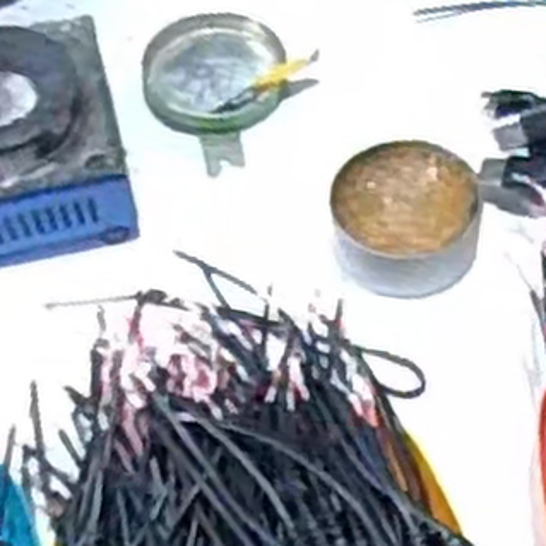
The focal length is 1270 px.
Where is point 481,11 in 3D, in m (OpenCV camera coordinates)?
(0.101, -0.127, 0.617)

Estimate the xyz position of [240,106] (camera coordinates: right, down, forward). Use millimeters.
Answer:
(-14, -75, 587)

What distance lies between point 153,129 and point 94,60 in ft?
0.146

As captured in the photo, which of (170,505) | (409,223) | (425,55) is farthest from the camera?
(425,55)

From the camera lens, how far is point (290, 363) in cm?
45.3

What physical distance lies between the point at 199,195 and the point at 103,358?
0.407 ft

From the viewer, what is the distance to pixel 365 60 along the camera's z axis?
60.7 centimetres

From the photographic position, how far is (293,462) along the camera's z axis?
42.0 cm

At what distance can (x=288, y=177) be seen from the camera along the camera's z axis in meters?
0.569

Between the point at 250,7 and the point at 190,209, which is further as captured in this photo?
the point at 250,7

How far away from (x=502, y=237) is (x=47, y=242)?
7.50 inches

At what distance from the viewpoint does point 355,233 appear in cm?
52.3

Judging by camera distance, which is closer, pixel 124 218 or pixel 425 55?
pixel 124 218

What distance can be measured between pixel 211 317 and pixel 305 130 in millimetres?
146

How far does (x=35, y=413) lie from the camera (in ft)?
1.547

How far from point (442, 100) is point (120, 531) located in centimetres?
27.1

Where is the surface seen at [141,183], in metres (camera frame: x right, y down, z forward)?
(-0.057, -0.038, 0.566)

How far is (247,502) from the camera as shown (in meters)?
0.409

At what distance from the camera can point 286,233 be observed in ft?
1.816

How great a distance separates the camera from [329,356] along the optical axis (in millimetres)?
462

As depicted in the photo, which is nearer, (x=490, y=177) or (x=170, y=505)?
(x=170, y=505)

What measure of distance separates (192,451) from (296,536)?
47mm

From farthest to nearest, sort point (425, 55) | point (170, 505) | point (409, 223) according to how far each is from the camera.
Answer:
point (425, 55)
point (409, 223)
point (170, 505)
